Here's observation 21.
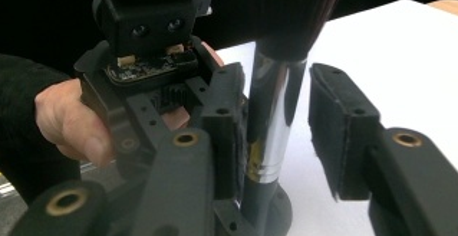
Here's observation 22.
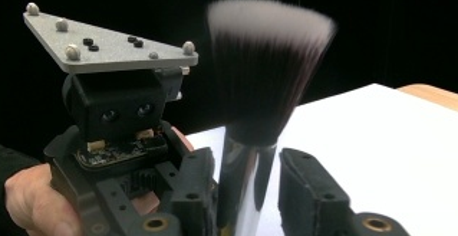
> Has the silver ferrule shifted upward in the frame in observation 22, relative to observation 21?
no
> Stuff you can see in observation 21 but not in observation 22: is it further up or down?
down
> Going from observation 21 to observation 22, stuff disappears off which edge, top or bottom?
bottom
